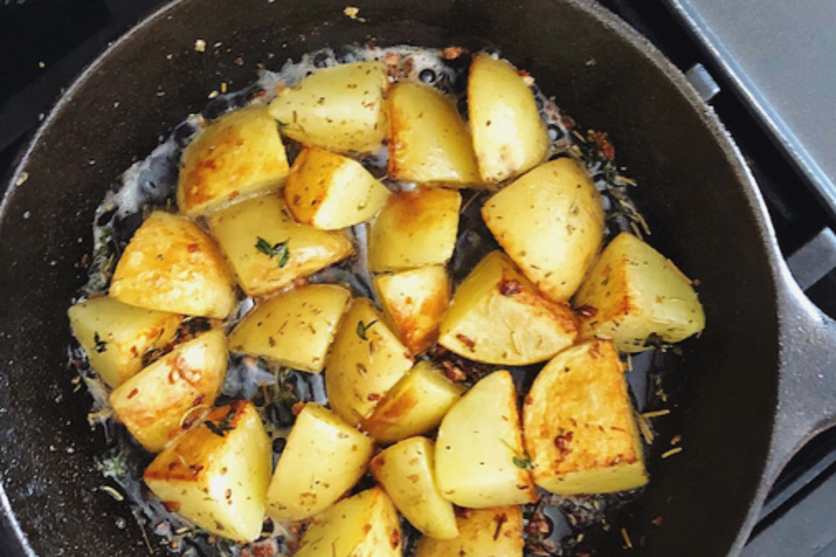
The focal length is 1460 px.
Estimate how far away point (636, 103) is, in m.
0.48
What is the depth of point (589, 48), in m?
0.47
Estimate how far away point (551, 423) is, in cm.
48.1
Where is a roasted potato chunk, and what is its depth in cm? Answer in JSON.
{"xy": [584, 423], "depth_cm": 47.7}
